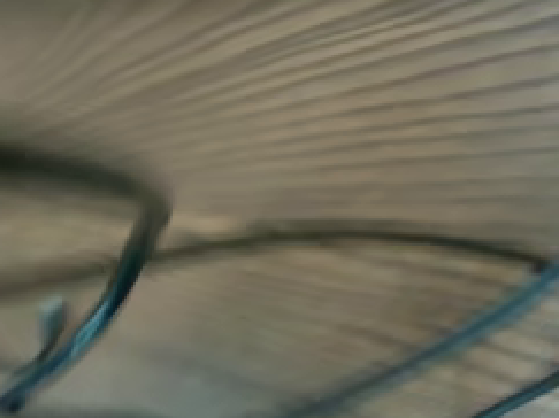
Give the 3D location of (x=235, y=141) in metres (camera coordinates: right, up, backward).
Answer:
(-0.021, 0.032, -0.354)

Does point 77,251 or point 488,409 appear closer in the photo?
point 488,409

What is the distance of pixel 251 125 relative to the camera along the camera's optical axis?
1.135 feet

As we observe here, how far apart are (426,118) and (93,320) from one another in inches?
9.96

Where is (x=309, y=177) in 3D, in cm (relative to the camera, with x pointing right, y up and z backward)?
(1.2, 1.3, -32.1)

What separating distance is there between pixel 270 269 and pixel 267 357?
1.58 inches

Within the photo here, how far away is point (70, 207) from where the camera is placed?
0.460 meters

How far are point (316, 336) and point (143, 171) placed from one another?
144 millimetres

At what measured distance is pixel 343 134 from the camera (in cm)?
30.9

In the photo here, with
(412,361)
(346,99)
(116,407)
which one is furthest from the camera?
(116,407)

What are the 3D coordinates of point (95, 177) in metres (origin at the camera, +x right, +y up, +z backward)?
(-0.110, 0.018, -0.438)

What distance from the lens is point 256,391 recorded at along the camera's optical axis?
34.6 centimetres

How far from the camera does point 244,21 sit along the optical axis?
0.349m

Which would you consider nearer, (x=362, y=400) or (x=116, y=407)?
(x=362, y=400)

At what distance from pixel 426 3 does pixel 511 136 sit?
0.061 metres

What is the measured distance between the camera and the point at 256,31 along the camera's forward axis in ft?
1.125

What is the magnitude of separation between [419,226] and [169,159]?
157mm

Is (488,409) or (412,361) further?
(412,361)

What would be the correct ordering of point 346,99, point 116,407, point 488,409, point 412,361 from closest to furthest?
point 488,409 < point 412,361 < point 346,99 < point 116,407

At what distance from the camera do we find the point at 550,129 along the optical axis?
24.9 centimetres

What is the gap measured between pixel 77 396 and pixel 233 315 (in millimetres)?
158

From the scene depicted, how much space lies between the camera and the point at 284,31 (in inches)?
13.04

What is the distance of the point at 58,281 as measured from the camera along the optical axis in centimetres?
47.0
